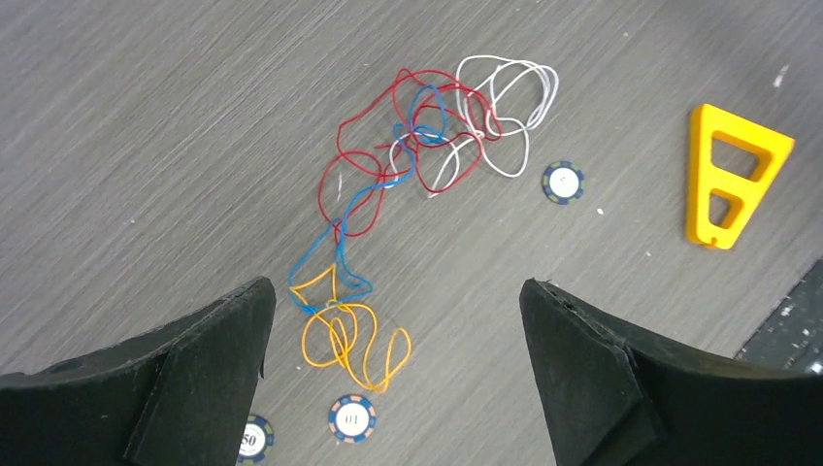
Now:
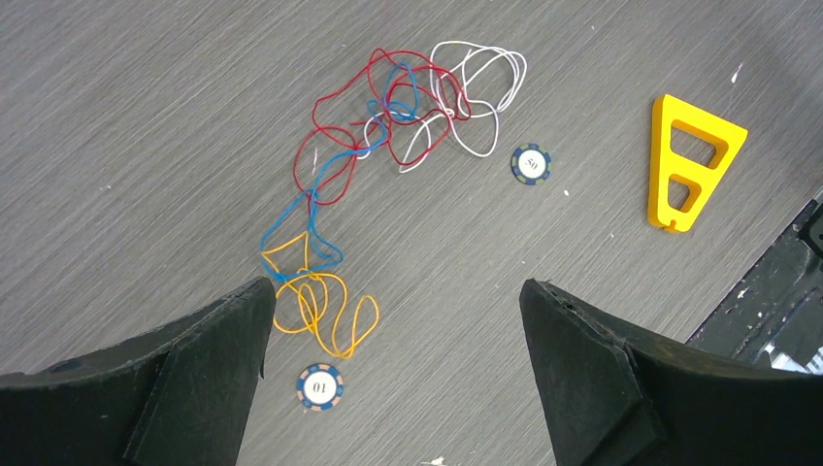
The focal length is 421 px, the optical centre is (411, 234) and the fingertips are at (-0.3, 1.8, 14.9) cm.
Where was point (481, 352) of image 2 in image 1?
[515, 379]
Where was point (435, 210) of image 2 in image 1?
[465, 234]
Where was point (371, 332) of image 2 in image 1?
[403, 364]
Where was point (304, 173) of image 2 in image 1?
[329, 200]
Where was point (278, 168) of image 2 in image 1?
[302, 196]
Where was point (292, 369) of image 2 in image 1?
[324, 401]
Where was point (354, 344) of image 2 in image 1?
[387, 378]
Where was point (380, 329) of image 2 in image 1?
[412, 359]
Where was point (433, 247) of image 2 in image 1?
[464, 272]
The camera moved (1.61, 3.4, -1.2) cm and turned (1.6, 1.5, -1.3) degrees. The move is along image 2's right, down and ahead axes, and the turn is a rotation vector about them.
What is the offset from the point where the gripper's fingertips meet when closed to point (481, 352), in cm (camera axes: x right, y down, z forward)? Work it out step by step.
Match in image 1: (515, 379)
Lens distortion: small
Corrected for the turn = (515, 379) rotated by (-1.6, -1.5, 1.3) degrees = (501, 394)
Shift in y = 394 − 352 = 42 px
Pixels from centre = 394 − 234 = 160 px
Depth = (focal length × move down − pixels from centre × move ahead) ÷ shift = (421 × 3.4 − 160 × (-1.2)) ÷ 42 = (1431.4 − (-192)) ÷ 42 = 1623.4 ÷ 42 = 38.7 cm
Right of the camera = (x − centre x) × depth ÷ focal length = (481 − 411) × 38.7 ÷ 421 = 6.4 cm
Down from the camera = (y − centre y) × depth ÷ focal length = (352 − 234) × 38.7 ÷ 421 = 10.8 cm
From the fingertips = (right, down, depth) − fingertips = (6.4, 10.8, 38.7) − (-0.3, 1.8, 14.9) = (6.7, 9.0, 23.8) cm
Is that point where the fingertips would close? no
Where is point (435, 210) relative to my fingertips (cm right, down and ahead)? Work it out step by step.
Match in image 1: (465, 234)
Lens distortion: small
Corrected for the turn = (465, 234) rotated by (-1.6, -1.5, 1.3) degrees = (454, 247)
Shift in y = 247 − 210 = 37 px
Pixels from centre = 247 − 234 = 13 px
Depth = (focal length × move down − pixels from centre × move ahead) ÷ shift = (421 × 3.4 − 13 × (-1.2)) ÷ 37 = (1431.4 − (-15.6)) ÷ 37 = 1447 ÷ 37 = 39.1 cm
Right of the camera = (x − centre x) × depth ÷ focal length = (435 − 411) × 39.1 ÷ 421 = 2.2 cm
Down from the camera = (y − centre y) × depth ÷ focal length = (210 − 234) × 39.1 ÷ 421 = -2.2 cm
From the fingertips = (right, down, depth) − fingertips = (2.2, -2.2, 39.1) − (-0.3, 1.8, 14.9) = (2.5, -4.0, 24.2) cm
Is that point where the fingertips would close? no
